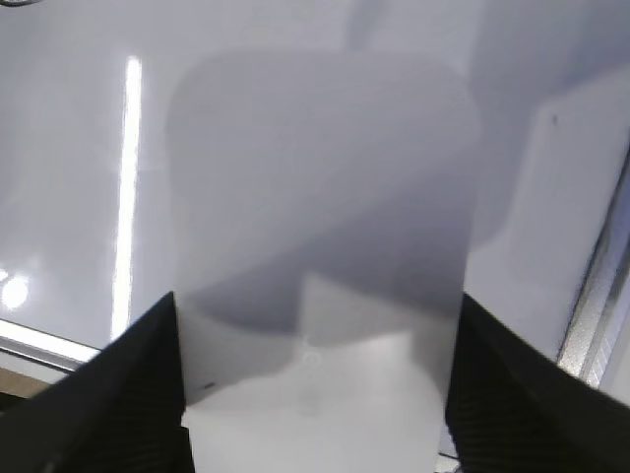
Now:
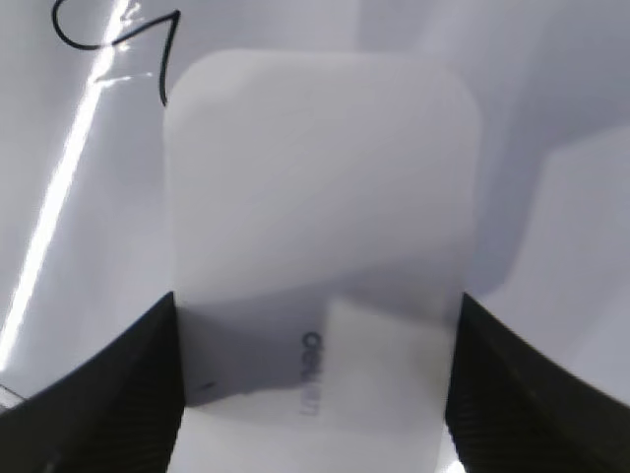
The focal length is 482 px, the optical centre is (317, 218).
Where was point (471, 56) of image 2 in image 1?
out of view
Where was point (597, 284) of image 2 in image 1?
[381, 26]
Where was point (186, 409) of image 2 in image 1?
moved
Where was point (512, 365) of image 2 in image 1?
on the gripper
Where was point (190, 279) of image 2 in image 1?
moved
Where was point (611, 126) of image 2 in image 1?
out of view
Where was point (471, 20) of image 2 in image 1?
out of view
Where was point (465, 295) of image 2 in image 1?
on the gripper
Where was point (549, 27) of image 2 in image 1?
out of view
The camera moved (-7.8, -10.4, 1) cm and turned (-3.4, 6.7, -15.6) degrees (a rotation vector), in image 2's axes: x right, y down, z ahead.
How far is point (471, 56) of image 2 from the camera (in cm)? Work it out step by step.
Match in image 1: out of view, so can't triangulate
Depth ≈ 17.2 cm
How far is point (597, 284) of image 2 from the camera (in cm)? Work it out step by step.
Match in image 1: (381, 26)
Lens distortion: small
With the camera's turn undone = (381, 26) rotated by (3.4, -6.7, 15.6) degrees = (379, 13)
Disparity in y = 13 − 284 = -271 px
Pixels from centre = 13 − 218 = -205 px
Depth = (focal length × move down − pixels from centre × move ahead) ÷ disparity = (482 × (-10.4) − (-205) × 1) ÷ (-271) = (-5012.8 − (-205)) ÷ (-271) = -4807.8 ÷ (-271) = 17.7 cm
